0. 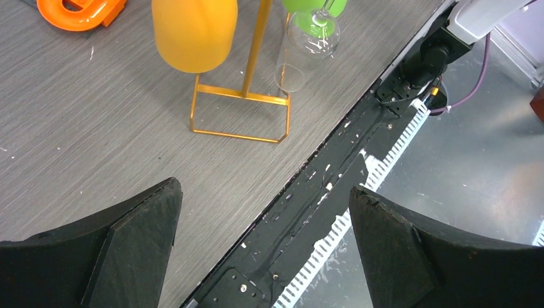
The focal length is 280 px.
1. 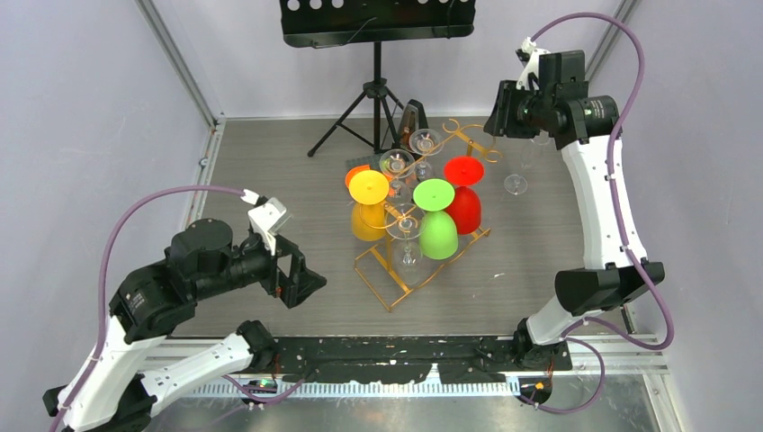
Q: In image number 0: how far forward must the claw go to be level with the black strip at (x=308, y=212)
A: roughly 14.6 centimetres
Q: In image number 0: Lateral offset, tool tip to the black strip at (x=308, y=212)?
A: right by 6.5 centimetres
